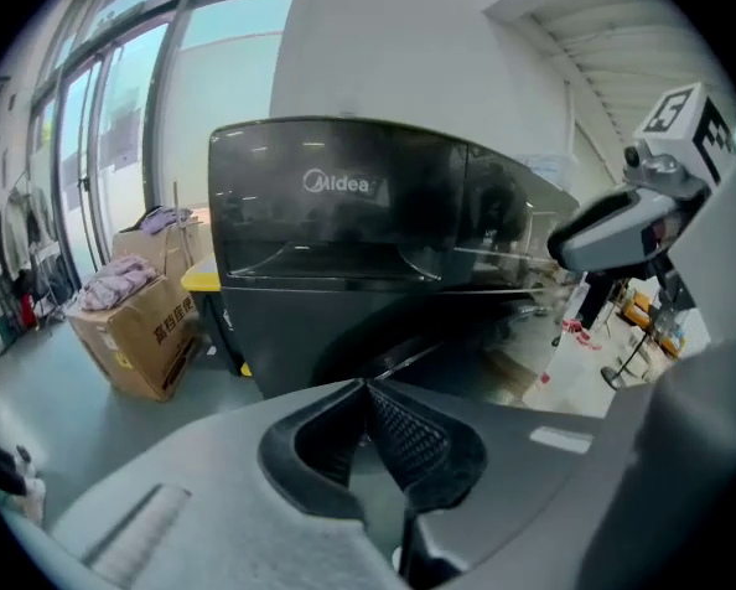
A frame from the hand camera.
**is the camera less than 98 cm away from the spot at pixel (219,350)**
Yes

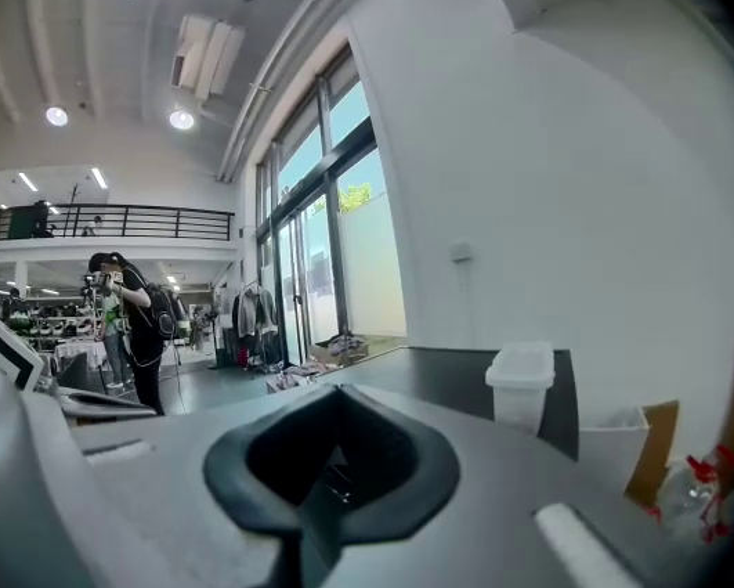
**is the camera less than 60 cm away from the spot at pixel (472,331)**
No

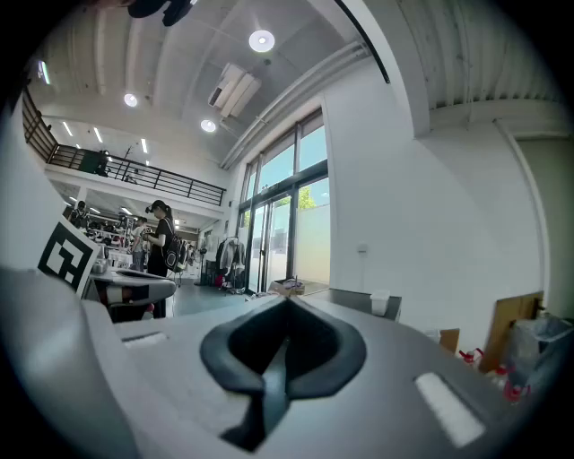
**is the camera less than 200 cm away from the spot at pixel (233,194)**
No

